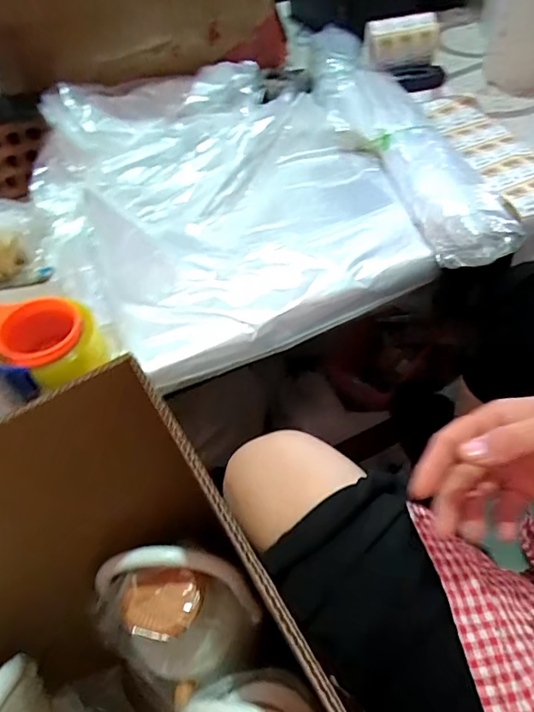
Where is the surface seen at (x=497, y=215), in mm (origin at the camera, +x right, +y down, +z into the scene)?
(269, -164, 556)

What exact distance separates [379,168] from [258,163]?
7.06 inches

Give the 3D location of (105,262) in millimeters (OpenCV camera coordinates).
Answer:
(-203, -118, 601)

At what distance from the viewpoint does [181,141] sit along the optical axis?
0.73 metres

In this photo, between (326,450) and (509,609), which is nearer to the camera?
(509,609)

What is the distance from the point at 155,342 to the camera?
525 mm

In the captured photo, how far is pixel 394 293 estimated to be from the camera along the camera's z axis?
566 millimetres

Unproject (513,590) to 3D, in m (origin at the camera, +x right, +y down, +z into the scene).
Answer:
(0.204, 0.193, 0.394)

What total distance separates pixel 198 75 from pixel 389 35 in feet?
1.18

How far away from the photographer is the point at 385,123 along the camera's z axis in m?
0.72

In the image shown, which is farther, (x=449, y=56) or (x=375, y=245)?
(x=449, y=56)

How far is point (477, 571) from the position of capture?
1.257 ft

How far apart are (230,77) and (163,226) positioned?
0.35 metres

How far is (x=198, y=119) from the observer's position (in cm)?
77.0

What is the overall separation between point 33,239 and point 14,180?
0.18m

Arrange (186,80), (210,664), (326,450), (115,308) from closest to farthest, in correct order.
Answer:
(326,450), (115,308), (210,664), (186,80)

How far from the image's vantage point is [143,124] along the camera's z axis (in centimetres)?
77.4

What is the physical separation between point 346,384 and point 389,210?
560mm

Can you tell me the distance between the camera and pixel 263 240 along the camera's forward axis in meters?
0.59

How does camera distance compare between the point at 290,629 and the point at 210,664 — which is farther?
the point at 210,664

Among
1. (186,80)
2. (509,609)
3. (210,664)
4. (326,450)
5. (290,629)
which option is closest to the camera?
(290,629)

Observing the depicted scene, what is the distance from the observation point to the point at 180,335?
1.720ft

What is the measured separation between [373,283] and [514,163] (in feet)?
1.01
